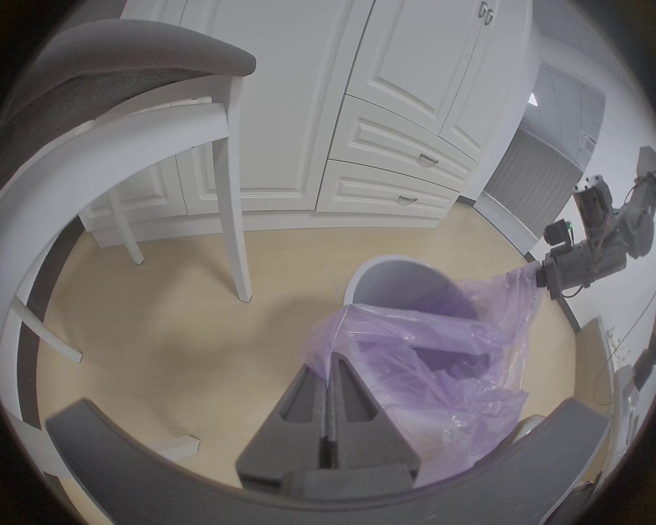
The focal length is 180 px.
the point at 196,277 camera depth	40.3 cm
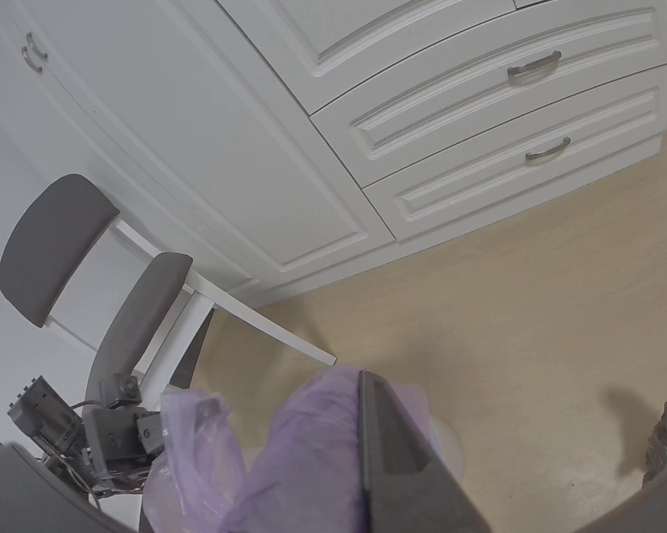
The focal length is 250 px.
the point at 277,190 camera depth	53.5 cm
